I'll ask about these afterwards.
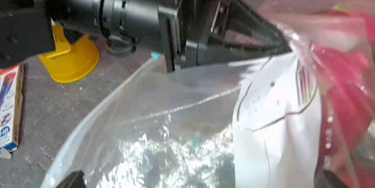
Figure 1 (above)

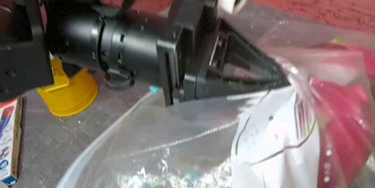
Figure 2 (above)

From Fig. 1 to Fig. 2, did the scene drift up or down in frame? down
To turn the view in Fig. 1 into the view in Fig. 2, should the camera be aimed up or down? up
